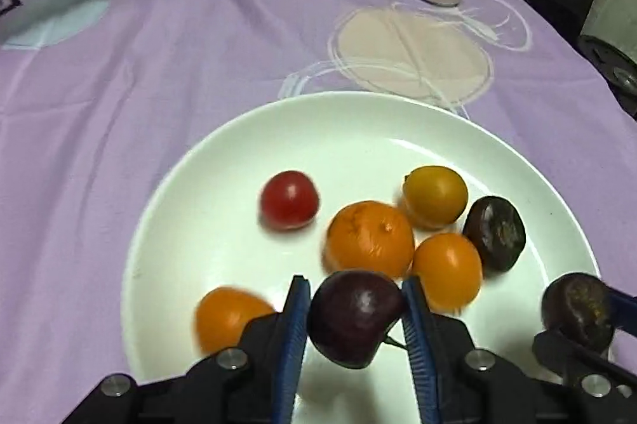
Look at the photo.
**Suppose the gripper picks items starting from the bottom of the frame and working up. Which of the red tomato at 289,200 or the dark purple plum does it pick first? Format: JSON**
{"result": "the dark purple plum"}

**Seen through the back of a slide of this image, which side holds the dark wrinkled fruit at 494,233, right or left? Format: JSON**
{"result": "left"}

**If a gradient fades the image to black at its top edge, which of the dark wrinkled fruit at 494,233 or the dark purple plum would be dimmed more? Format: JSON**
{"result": "the dark wrinkled fruit"}

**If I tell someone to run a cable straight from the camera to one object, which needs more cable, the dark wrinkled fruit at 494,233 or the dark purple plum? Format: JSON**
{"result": "the dark wrinkled fruit"}

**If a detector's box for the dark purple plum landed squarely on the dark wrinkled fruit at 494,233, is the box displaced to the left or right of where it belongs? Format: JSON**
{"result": "right"}

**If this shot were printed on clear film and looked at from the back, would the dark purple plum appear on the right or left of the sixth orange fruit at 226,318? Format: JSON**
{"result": "left"}

